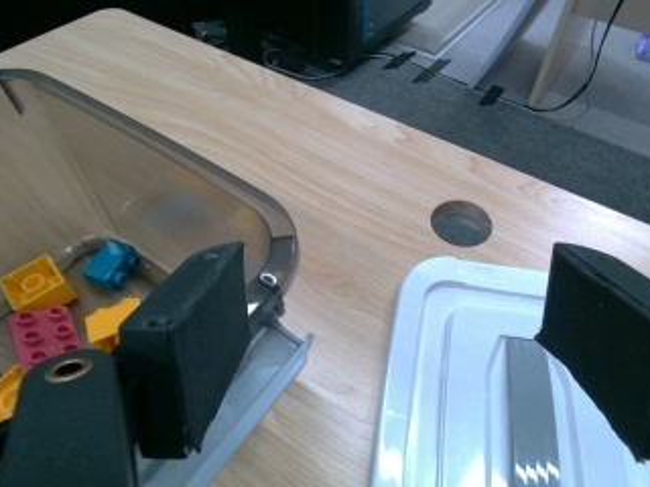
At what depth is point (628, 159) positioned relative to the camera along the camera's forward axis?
1.274 metres

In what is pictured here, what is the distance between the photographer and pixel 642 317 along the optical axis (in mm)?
65

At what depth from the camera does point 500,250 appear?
0.330 metres

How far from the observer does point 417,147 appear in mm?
407

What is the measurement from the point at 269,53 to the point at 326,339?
1.509 m

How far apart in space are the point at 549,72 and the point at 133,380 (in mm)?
1631

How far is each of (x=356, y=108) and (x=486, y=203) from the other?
17.0cm

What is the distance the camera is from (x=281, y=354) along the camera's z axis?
0.180 meters

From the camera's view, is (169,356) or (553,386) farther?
(553,386)

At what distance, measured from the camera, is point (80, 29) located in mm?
565

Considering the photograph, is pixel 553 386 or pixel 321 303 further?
pixel 321 303

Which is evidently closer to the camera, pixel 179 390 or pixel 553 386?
pixel 179 390

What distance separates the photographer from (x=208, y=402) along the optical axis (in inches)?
3.06

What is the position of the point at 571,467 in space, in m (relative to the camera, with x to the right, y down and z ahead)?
(0.138, 0.126, 0.235)

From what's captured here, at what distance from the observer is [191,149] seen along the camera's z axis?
420mm

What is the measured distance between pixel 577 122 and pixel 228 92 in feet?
4.375

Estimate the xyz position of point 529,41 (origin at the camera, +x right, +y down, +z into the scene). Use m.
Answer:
(0.824, -0.817, 1.712)
